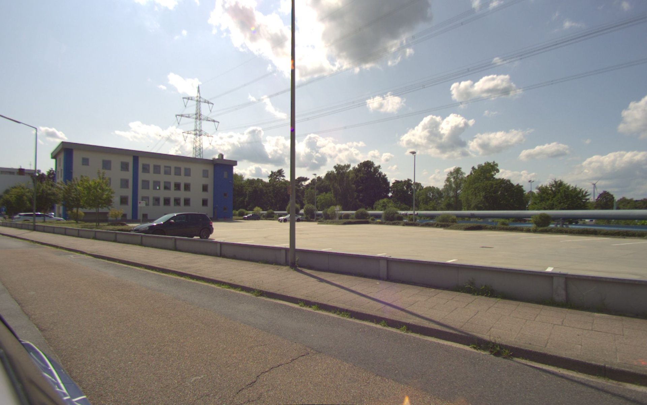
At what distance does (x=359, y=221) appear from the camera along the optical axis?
45.4 m

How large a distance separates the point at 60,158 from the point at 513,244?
231ft

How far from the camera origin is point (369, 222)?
45.8m

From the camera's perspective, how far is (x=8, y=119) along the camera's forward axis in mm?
26729

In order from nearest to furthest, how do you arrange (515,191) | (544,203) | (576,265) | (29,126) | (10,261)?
(576,265)
(10,261)
(29,126)
(544,203)
(515,191)

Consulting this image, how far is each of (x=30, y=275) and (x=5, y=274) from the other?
2.27 feet

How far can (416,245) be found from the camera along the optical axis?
55.2 ft

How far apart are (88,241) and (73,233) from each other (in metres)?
4.98

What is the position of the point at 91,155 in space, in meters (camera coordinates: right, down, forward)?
(-39.03, -7.66, 57.71)

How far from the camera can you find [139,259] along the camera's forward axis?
10.8m

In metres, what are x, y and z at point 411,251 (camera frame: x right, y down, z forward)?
(3.78, 1.99, 13.59)

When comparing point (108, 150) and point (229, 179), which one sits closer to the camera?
point (108, 150)

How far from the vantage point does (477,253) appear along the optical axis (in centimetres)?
1321

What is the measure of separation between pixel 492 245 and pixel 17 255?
20.5 m

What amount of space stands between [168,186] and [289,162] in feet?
237

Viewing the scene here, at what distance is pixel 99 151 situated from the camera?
58100mm

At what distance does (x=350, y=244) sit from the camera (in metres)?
16.8

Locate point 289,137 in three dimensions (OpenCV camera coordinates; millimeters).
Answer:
(-719, -1525, 8293)

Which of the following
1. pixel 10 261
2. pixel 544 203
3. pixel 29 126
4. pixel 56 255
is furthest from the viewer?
pixel 544 203

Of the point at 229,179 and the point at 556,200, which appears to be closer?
the point at 556,200

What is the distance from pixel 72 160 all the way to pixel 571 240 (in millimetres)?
66927

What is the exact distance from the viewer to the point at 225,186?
73093 millimetres

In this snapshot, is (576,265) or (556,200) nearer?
(576,265)
